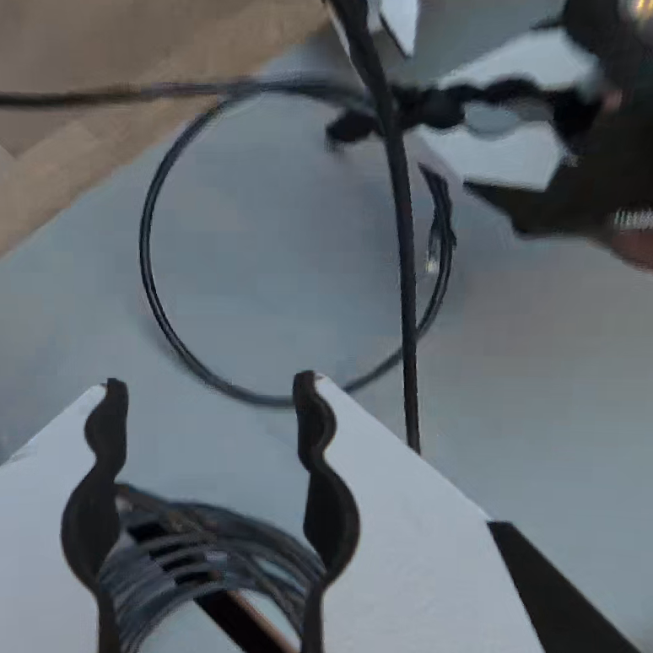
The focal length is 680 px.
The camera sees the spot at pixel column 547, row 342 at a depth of 45.1cm.
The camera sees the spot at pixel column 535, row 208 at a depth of 29.7cm.
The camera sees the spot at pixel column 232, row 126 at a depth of 48.1cm.
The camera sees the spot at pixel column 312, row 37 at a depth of 53.3cm.
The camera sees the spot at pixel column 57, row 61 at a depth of 146.2cm.
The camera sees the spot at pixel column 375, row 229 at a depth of 46.5cm.
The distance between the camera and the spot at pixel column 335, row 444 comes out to 11.0cm.
